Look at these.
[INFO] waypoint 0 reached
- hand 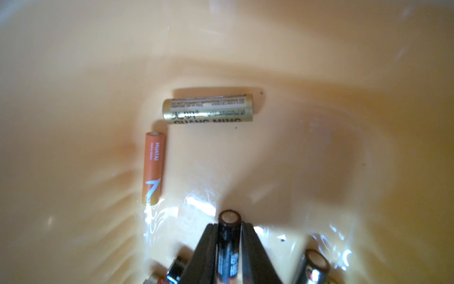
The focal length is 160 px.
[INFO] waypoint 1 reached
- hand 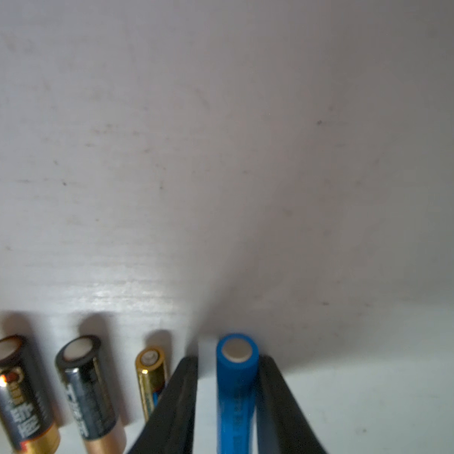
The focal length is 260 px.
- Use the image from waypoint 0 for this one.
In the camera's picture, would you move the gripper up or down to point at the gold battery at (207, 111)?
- It's up.
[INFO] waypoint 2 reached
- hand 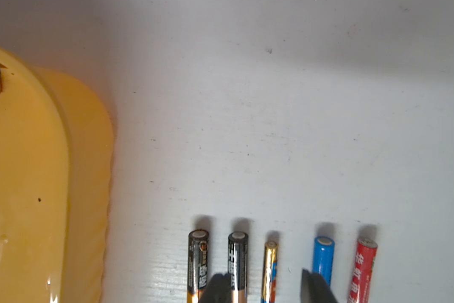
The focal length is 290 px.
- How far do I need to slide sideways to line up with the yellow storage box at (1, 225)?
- Estimate: 0.179 m to the left.
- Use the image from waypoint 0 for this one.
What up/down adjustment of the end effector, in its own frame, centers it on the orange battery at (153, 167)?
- Shift 0.032 m up to line up.
